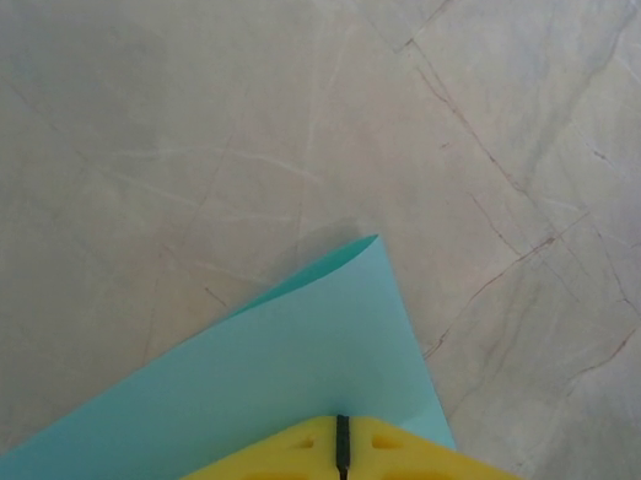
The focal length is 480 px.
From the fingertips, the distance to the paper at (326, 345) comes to 2.1 centimeters.
